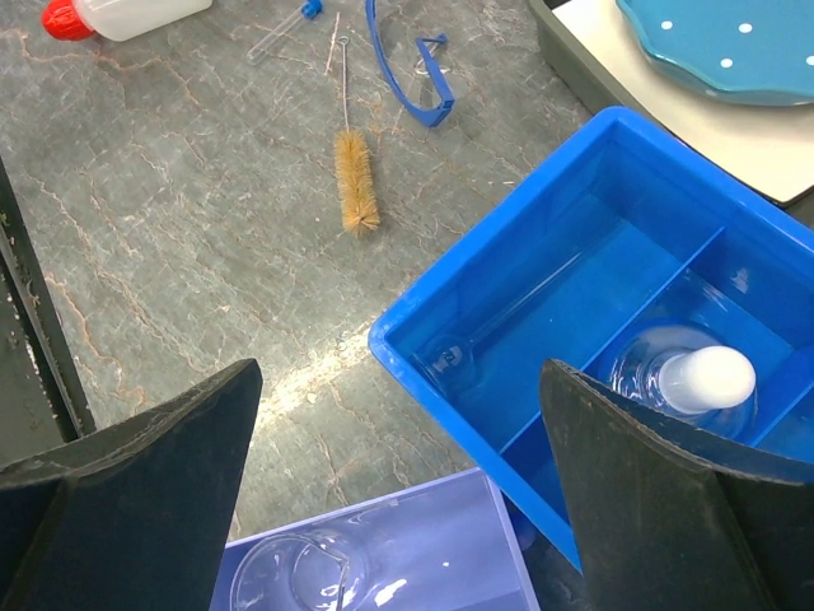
Operator question: is the white stopper on the right of the gripper? Answer in JSON.
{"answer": true}

How far forward must the end effector still travel before its fingertips draw level with the white stopper? Measure in inches. Answer in JSON.
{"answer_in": 1.2}

